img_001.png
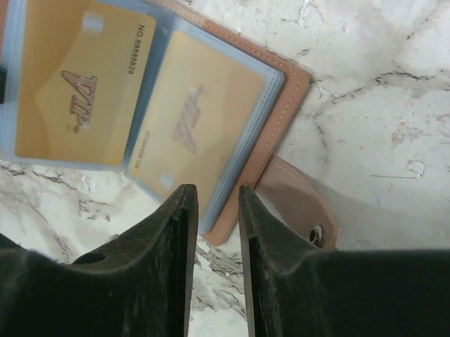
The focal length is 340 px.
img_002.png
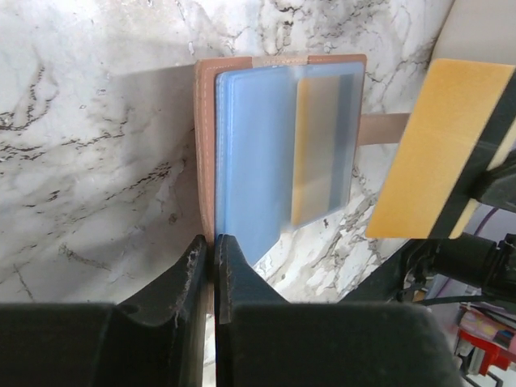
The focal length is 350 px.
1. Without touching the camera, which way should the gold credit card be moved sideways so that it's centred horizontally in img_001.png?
right
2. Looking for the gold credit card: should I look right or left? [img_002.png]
right
